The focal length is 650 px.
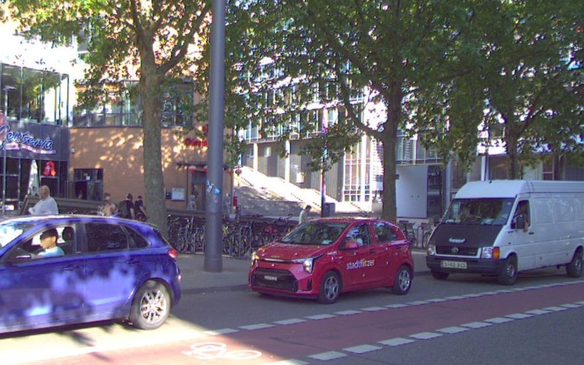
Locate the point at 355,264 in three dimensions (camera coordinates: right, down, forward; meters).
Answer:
(1.10, 1.41, 11.98)

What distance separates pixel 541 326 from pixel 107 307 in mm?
6002

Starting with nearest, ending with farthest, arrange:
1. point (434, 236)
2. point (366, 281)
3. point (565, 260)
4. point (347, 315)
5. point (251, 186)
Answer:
point (347, 315) → point (366, 281) → point (434, 236) → point (565, 260) → point (251, 186)

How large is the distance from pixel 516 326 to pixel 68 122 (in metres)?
40.0

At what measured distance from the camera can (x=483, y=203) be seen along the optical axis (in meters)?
18.0

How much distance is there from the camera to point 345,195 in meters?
76.2

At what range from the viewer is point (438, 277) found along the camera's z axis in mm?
16641

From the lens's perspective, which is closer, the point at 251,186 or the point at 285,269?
the point at 285,269

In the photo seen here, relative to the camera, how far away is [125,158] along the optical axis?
1712 inches

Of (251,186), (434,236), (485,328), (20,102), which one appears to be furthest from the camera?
(251,186)

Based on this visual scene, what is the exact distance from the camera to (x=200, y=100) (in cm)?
1835

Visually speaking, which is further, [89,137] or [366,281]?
[89,137]

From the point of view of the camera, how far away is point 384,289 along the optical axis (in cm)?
1346

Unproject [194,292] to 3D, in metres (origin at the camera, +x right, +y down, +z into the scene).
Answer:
(-1.82, 1.97, 11.86)

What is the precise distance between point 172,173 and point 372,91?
17.2 meters

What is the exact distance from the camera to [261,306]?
34.2 ft

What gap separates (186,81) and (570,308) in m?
10.7

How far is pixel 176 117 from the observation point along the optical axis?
163 ft

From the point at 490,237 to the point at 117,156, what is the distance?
106ft

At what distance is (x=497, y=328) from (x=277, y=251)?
3.80m

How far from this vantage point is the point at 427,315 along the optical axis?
33.6 feet

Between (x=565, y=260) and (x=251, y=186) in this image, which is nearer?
(x=565, y=260)

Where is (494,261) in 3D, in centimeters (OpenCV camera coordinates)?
(450, 174, 1577)
